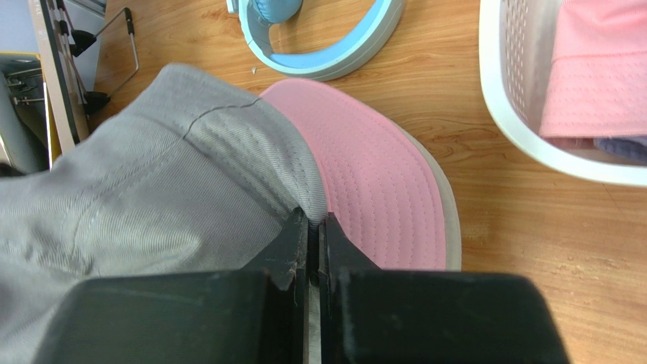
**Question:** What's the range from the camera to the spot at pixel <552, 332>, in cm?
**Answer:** Roughly 3.1 cm from the viewpoint.

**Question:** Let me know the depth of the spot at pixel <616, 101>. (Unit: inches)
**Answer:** The camera is 7.0 in from the spot at pixel <616, 101>.

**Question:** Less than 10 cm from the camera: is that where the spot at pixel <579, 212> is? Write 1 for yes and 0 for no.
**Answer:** 0

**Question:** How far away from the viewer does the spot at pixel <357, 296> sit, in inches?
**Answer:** 1.3 in from the camera.

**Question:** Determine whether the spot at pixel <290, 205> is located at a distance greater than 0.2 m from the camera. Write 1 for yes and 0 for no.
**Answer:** 0

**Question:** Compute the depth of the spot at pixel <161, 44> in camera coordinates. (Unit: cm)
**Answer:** 56.4 cm.

